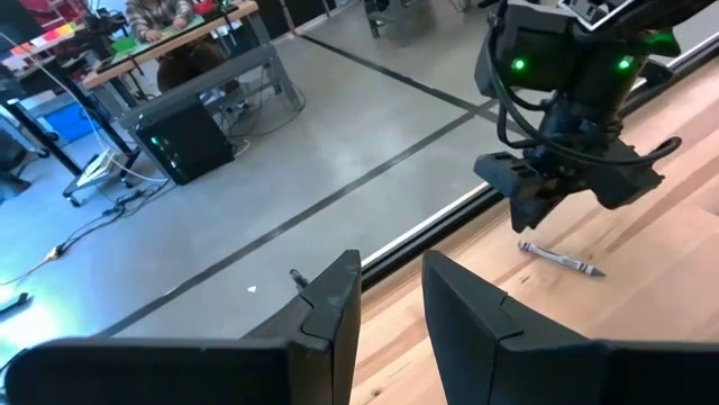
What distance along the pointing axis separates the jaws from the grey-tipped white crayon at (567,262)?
25.6 cm
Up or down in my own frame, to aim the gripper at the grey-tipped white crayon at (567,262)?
Down
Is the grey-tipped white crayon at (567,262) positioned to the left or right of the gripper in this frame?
Right
